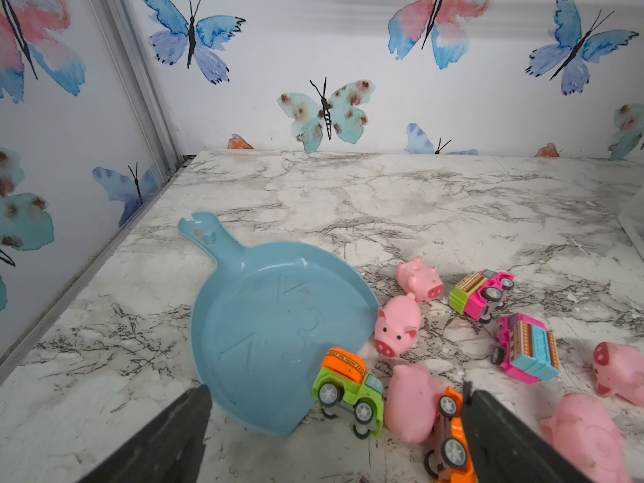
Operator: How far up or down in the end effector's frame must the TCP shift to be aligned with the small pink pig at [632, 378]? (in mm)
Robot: The gripper should go 66 millimeters down.
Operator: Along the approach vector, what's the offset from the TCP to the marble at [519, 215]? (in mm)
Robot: That'd be 264 millimeters.
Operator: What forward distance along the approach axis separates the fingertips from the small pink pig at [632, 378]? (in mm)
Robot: Something like 61 millimeters.
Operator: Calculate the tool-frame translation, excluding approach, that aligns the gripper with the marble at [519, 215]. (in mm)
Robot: You'd move 238 millimeters right and 36 millimeters down.
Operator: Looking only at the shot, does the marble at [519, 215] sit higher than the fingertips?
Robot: Yes.
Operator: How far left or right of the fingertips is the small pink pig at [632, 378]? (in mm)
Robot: I'd say 199 millimeters right.
